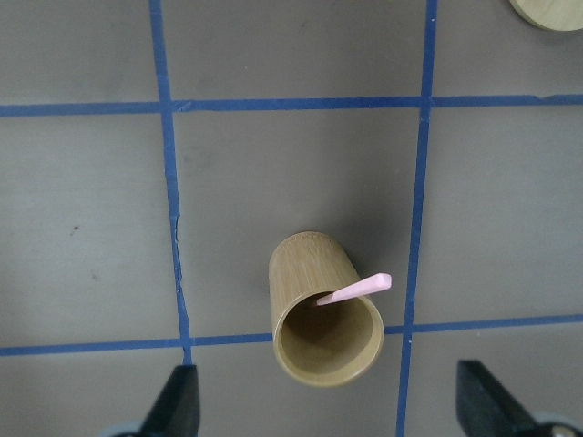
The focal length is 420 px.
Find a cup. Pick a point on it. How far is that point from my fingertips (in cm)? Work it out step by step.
Where the fingertips would meet: at (324, 371), depth ≈ 16.0 cm
Cup: at (326, 345), depth ≈ 36.0 cm
Ahead = object depth − fingertip depth = 36.0 − 16.0 = 20.0 cm
Right of the fingertips ≈ 1.6 cm
Down from the fingertips ≈ 5.0 cm
Straight-line distance = √(ahead² + right² + down²) = √(20.0² + 1.6² + 5.0²) = 20.7 cm
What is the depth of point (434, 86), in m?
0.387
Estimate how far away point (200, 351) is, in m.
0.448
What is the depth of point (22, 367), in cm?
43.7
